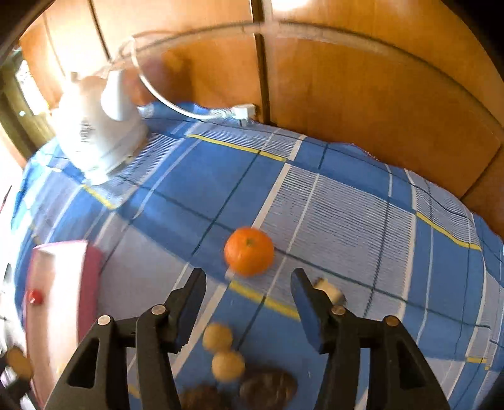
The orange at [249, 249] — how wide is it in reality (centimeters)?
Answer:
4.0
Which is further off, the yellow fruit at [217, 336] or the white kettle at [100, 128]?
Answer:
white kettle
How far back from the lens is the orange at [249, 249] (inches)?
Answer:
6.0
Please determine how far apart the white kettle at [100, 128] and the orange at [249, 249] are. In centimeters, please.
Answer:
26.5
